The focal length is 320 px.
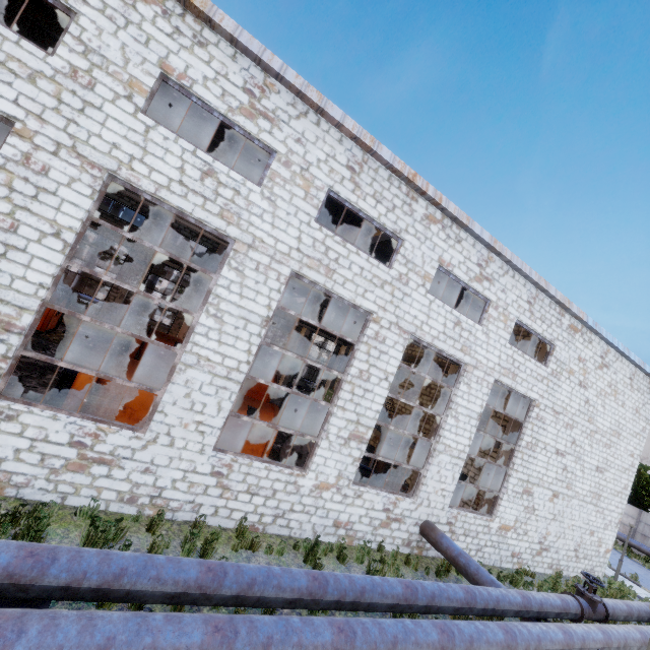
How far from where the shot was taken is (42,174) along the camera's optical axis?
21.1 feet

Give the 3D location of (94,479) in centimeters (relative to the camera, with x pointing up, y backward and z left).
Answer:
(-345, -723, 512)

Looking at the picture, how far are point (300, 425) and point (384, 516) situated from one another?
11543 mm

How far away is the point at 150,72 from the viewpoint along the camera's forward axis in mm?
7047

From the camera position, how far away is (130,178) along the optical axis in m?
7.05

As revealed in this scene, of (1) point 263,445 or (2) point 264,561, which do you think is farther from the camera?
(1) point 263,445

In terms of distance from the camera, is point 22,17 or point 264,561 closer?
point 264,561

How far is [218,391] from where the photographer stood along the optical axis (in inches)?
323

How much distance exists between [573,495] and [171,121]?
24100 millimetres

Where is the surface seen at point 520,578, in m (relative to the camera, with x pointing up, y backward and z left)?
(-9.70, -12.44, -7.48)

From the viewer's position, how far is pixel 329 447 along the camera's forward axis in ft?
31.7

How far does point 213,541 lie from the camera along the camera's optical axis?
24.6 feet

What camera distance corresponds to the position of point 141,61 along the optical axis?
6961mm

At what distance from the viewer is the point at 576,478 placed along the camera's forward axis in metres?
15.4

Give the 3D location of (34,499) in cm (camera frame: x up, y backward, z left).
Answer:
(-365, -680, 609)

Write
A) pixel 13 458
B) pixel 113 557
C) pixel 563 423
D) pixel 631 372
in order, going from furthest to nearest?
pixel 631 372 > pixel 563 423 > pixel 13 458 > pixel 113 557

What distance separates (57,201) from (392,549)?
13.0 metres

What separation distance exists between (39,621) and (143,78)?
363 inches

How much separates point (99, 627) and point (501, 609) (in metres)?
9.10

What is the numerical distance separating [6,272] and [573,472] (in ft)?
70.6

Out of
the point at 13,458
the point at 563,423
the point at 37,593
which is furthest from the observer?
the point at 563,423

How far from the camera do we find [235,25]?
7453 mm

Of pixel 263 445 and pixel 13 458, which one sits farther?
pixel 263 445
